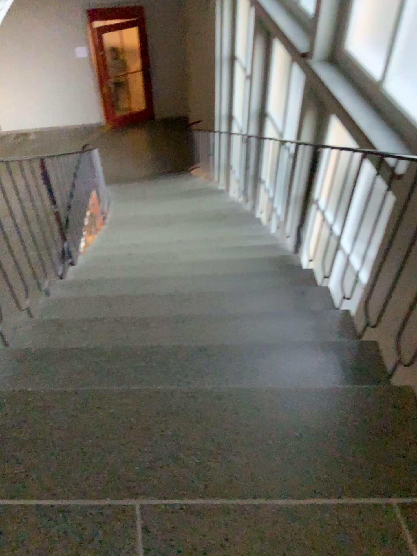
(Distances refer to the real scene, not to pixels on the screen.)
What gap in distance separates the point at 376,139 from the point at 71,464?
2393mm

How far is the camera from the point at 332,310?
232 cm

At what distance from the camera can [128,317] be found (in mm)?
2316

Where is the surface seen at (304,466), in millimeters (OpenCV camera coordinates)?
(291, 588, 1401)

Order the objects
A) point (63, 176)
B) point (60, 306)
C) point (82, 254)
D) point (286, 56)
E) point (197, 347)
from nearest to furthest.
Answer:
point (197, 347) → point (60, 306) → point (63, 176) → point (82, 254) → point (286, 56)

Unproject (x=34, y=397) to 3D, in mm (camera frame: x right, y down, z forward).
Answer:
(-585, 424, 1570)

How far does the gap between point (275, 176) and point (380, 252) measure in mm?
1919

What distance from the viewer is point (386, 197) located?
2646 mm

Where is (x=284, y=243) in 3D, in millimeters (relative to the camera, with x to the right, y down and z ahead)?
(607, -228, 3660)

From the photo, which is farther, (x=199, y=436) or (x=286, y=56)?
(x=286, y=56)

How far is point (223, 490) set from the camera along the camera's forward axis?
1355 mm

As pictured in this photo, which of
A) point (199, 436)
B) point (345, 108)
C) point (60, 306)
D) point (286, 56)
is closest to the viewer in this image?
point (199, 436)

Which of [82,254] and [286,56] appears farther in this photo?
[286,56]

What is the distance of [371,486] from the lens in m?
1.36

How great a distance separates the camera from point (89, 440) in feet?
4.78

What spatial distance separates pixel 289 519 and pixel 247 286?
1.57 m

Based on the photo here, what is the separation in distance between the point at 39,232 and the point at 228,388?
6.12 feet

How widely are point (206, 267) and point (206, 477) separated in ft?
6.26

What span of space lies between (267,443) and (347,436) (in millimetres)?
257

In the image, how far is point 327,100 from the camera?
3.27 meters

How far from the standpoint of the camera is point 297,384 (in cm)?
170

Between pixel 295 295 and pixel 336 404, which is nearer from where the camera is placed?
pixel 336 404

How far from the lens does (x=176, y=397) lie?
5.13 feet
